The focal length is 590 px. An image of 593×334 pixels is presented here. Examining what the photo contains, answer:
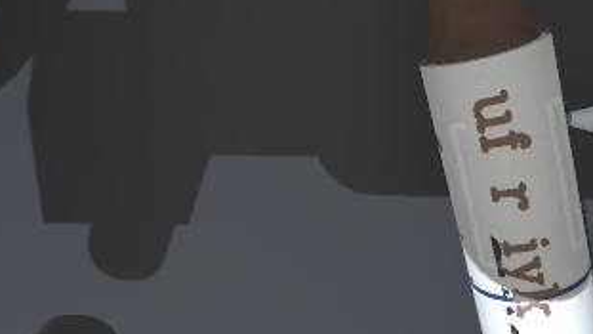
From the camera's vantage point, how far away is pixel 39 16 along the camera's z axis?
9.2 centimetres

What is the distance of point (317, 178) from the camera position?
0.319ft

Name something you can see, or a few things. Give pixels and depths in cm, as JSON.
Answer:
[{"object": "marker", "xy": [515, 195], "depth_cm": 7.8}]

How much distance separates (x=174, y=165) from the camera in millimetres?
97

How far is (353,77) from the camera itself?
0.092 meters

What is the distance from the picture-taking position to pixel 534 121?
0.075 metres

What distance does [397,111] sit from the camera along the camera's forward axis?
9.3cm
